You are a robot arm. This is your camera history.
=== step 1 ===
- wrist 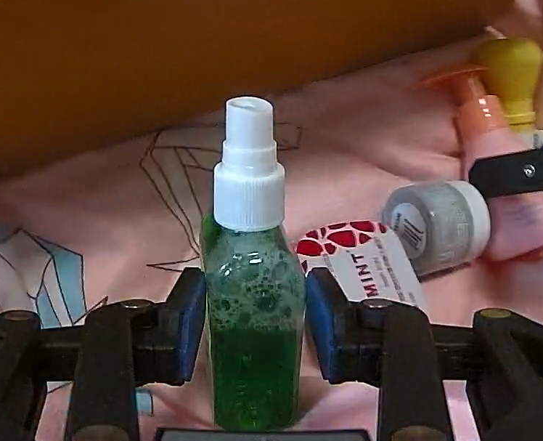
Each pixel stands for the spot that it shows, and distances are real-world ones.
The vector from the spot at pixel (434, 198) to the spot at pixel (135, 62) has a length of 13 cm.
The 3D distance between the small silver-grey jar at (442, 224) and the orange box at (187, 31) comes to 13 cm.
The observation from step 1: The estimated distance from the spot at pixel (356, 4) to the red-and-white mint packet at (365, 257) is 10 cm.
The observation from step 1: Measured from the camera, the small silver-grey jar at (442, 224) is 22 cm away.
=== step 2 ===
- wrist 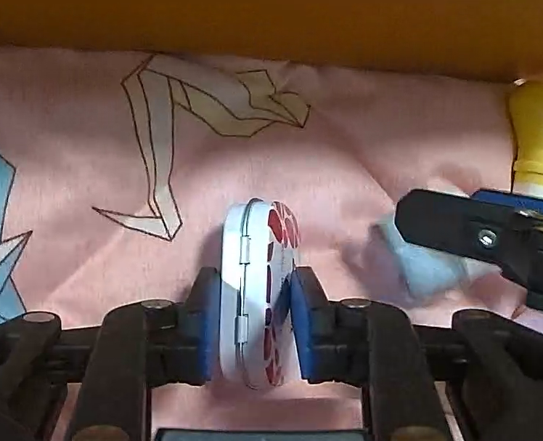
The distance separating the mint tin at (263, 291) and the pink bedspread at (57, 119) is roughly 8 cm.
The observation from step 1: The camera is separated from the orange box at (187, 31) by 17 cm.
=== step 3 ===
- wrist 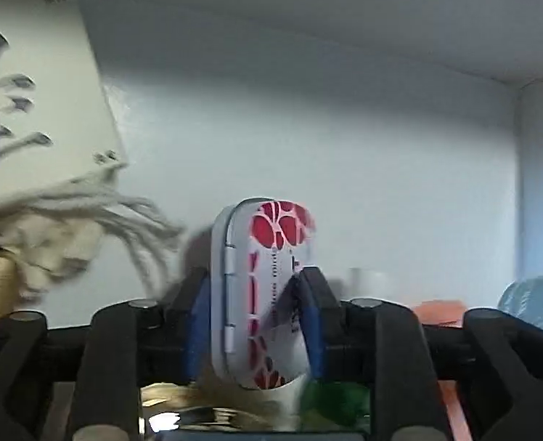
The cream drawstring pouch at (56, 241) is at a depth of 14 cm.
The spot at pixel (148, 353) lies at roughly 10 cm from the camera.
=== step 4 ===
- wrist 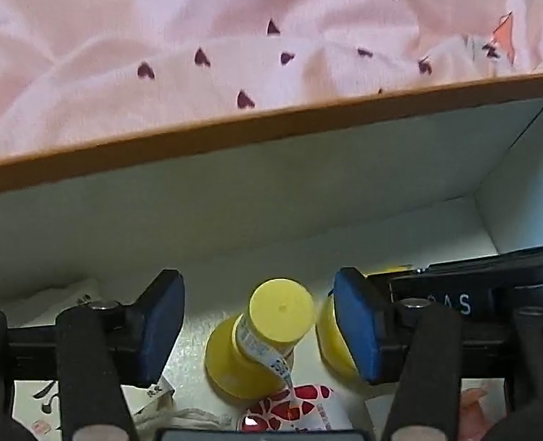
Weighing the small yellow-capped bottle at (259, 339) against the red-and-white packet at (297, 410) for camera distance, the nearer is the small yellow-capped bottle.
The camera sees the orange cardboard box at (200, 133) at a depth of 17 cm.
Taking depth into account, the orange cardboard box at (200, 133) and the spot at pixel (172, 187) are 3 cm apart.
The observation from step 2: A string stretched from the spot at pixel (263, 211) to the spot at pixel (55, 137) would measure 7 cm.
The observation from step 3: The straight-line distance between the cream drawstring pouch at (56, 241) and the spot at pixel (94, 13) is 8 cm.
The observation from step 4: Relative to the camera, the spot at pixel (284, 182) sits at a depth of 21 cm.
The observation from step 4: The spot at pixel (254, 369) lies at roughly 20 cm from the camera.
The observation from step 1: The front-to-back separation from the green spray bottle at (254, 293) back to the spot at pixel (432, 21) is 10 cm.
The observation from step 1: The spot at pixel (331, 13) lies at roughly 19 cm from the camera.
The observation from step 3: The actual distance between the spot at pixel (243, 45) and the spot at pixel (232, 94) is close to 2 cm.
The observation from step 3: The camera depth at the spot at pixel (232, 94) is 19 cm.
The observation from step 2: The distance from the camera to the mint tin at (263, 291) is 14 cm.
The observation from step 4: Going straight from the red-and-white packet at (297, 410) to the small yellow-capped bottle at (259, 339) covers 7 cm.
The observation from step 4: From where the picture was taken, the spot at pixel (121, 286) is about 24 cm away.
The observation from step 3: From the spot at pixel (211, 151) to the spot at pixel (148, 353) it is 10 cm.
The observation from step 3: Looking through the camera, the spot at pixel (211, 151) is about 18 cm away.
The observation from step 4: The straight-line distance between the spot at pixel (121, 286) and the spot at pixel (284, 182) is 9 cm.
